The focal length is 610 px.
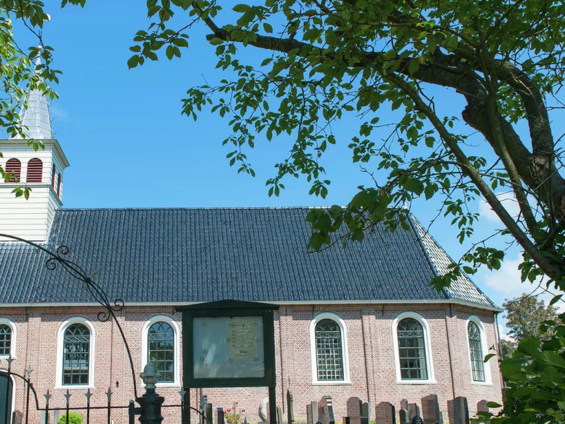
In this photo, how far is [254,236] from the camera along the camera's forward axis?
26168mm

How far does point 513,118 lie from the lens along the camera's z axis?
7782mm

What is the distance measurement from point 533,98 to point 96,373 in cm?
1948

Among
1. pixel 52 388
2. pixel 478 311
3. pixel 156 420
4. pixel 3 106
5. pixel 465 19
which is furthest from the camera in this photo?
pixel 478 311

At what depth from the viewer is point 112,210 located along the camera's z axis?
2693 cm

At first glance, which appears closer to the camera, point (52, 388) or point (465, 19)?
point (465, 19)

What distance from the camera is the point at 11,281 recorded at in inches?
885

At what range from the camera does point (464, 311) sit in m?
24.3

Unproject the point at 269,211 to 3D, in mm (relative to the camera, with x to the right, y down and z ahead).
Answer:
(-641, 4, 27736)

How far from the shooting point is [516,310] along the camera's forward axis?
40847 mm

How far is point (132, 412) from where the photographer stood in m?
4.96

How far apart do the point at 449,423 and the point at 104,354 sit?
1190 cm

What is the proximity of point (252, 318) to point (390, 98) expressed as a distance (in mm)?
2190

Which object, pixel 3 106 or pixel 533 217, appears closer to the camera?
pixel 533 217

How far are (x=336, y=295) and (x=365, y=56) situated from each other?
60.1 ft

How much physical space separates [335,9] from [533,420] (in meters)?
4.20

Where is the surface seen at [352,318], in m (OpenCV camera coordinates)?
(2.54, 3.99, 23.21)

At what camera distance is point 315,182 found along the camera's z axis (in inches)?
298

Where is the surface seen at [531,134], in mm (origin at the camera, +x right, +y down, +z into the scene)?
(2108, -655, 5636)

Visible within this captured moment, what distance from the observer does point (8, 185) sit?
2494 cm

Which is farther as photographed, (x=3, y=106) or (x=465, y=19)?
(x=3, y=106)

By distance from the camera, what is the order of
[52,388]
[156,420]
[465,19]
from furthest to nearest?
[52,388] → [465,19] → [156,420]

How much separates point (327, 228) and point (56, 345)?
1951 cm
